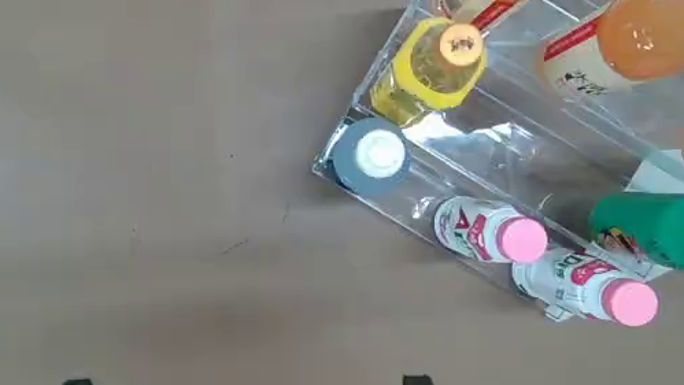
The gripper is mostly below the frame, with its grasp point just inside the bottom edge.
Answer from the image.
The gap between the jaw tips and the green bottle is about 0.431 m.
